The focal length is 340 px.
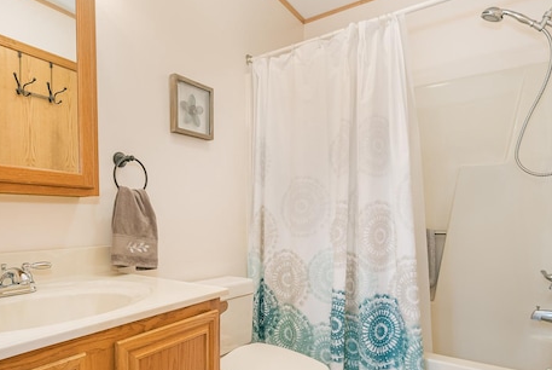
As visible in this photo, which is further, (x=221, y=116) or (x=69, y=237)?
(x=221, y=116)

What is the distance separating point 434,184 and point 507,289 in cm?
69

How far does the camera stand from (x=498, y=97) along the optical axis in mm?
2114

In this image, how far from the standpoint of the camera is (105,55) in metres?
1.30

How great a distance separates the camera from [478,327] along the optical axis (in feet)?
6.43

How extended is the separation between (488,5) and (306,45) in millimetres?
1092

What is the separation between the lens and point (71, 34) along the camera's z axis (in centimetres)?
117

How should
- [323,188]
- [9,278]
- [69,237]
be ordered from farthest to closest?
[323,188], [69,237], [9,278]

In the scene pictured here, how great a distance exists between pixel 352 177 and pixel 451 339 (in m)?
1.13

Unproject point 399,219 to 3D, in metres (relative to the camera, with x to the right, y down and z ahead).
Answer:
(0.54, 0.16, 1.58)

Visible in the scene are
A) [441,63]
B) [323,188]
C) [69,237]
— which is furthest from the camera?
[441,63]

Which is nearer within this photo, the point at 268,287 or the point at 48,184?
the point at 48,184

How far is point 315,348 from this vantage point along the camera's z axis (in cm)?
173

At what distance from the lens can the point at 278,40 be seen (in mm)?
2383

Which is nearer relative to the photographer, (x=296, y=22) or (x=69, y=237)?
(x=69, y=237)

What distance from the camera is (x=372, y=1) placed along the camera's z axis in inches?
97.4

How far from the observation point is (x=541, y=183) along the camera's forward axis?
196 centimetres

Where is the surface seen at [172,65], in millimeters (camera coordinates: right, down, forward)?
(-482, -540, 1578)

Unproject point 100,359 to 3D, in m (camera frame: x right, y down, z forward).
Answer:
(-0.38, 0.38, 0.69)

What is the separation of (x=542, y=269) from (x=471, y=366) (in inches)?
29.9

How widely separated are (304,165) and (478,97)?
1.12m

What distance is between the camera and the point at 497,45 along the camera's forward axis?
215cm

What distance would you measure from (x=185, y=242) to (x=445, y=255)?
1506 mm
